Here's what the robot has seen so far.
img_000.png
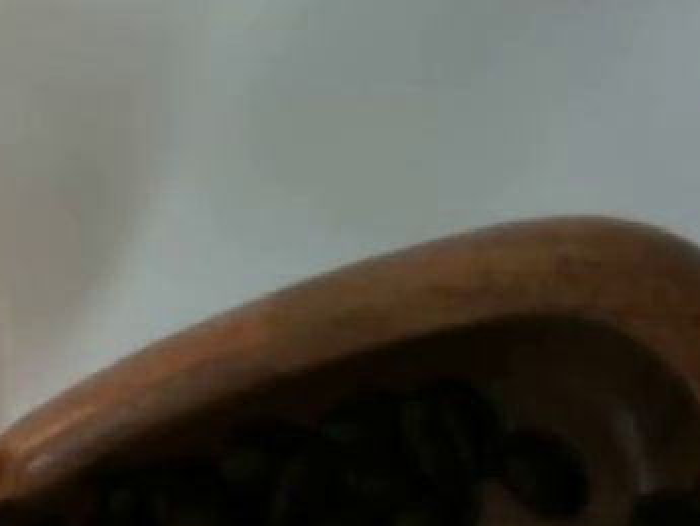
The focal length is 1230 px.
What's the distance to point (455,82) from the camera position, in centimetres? Approx. 38.3 cm
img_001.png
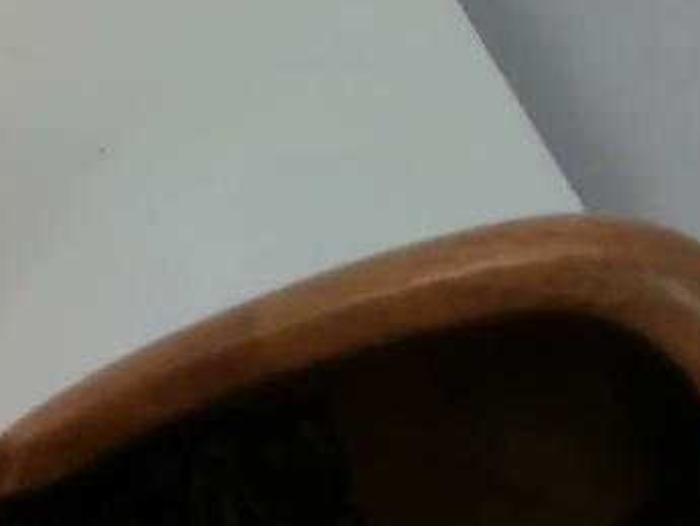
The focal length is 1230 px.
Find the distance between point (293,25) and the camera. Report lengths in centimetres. Approx. 52.3 cm
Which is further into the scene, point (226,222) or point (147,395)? Point (226,222)
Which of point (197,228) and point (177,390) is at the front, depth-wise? Point (177,390)
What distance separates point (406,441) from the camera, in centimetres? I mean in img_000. Approx. 13.6 cm
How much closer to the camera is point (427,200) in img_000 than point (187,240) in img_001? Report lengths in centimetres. 7.7 cm
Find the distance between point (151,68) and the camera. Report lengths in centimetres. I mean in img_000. Approx. 38.8 cm
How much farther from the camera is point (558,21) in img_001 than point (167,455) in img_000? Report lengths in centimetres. 48.1 cm
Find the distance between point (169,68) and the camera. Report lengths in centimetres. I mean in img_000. Approx. 38.8 cm
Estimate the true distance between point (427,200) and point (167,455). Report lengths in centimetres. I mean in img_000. Approx. 25.3 cm
